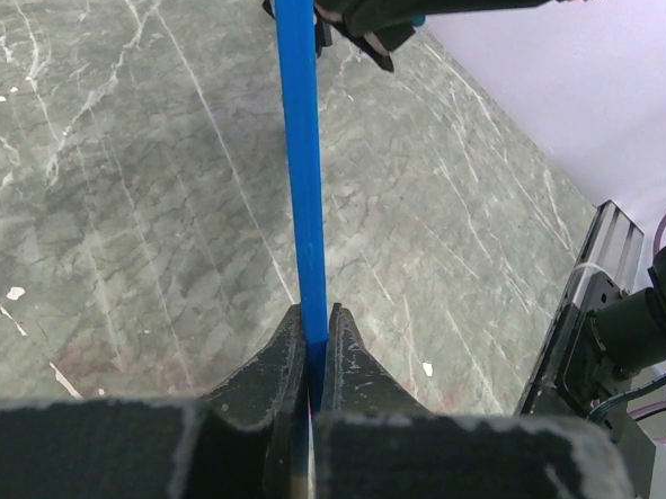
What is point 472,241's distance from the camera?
44.1 centimetres

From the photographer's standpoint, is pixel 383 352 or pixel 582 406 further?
pixel 582 406

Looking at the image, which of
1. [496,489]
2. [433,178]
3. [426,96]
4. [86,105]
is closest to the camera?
[496,489]

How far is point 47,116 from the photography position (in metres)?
0.28

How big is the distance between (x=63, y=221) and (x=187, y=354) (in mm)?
95

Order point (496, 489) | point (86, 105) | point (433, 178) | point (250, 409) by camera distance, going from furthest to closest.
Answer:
point (433, 178)
point (86, 105)
point (250, 409)
point (496, 489)

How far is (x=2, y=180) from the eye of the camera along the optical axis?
25.2 cm

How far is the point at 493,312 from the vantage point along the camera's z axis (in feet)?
1.32

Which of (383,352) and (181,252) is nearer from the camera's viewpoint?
(181,252)

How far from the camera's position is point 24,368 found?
0.699 feet

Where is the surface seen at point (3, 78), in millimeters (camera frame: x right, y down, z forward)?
(-189, -98, 284)

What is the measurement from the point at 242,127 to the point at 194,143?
4.6cm

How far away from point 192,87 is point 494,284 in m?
0.29

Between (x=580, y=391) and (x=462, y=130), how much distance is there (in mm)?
303

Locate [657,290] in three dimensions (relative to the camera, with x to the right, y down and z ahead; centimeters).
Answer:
(26.8, 3.3, 39.0)

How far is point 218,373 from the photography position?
25.5cm

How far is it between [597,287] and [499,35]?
0.36 m

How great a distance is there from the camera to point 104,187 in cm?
28.0

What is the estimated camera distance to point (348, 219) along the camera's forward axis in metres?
0.37

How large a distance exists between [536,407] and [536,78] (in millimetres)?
457

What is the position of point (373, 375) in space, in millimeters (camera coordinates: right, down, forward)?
(8, 24, 91)

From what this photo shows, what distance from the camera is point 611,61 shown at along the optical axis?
58.3 cm

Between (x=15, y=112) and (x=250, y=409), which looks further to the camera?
(x=15, y=112)
